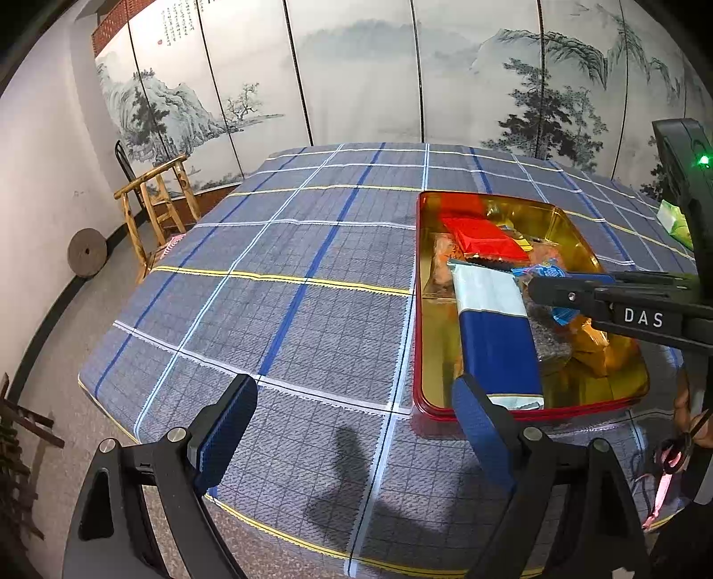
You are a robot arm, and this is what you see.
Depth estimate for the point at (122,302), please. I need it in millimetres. Approx. 1401 millimetres
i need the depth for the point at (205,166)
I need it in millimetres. Approx. 1314 millimetres
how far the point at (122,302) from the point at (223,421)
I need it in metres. Approx. 2.054 metres
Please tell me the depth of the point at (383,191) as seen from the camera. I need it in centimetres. Approx. 38.9 centimetres
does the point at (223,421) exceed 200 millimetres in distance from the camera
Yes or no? No
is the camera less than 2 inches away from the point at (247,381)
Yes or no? No
